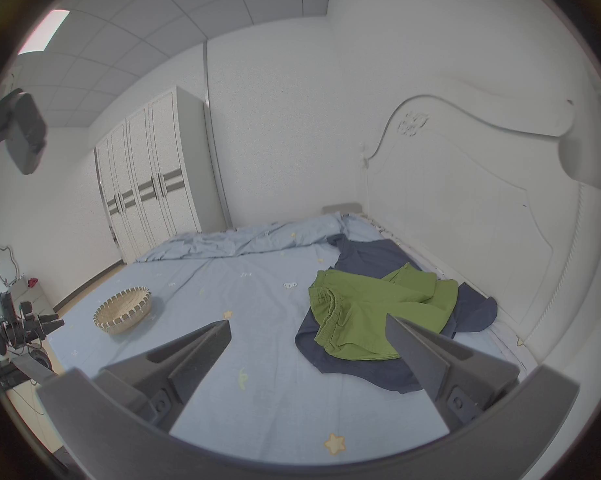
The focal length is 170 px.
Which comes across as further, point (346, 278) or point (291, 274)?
point (291, 274)

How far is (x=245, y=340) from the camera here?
15.33 inches

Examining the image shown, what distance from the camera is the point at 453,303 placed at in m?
0.32

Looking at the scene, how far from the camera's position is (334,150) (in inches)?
65.99

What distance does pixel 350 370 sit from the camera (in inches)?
10.89

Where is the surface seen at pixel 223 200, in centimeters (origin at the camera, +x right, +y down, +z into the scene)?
(-92.6, -47.7, 190.0)

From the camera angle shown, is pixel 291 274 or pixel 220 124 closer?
pixel 291 274

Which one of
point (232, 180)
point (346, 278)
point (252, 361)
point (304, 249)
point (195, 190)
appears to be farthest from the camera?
point (232, 180)

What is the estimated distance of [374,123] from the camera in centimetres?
84.7

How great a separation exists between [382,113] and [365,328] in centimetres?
99.7

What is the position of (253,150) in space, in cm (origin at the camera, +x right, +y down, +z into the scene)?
(-52.3, -98.4, 170.5)

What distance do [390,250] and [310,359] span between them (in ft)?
1.89

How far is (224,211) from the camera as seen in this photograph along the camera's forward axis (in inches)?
76.67

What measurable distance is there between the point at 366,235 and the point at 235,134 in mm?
1746

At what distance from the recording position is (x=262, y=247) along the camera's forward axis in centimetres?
93.0

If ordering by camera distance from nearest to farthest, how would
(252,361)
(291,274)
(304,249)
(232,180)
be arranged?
(252,361), (291,274), (304,249), (232,180)

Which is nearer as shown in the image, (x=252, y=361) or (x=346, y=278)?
(x=252, y=361)

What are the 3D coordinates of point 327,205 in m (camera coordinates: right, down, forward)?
(0.311, -0.391, 1.888)

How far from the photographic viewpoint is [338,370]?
11.17 inches

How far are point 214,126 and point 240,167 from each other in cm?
58.8

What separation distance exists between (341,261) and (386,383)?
46.9cm

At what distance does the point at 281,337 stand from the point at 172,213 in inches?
67.86

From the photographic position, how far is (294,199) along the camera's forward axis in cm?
188.4
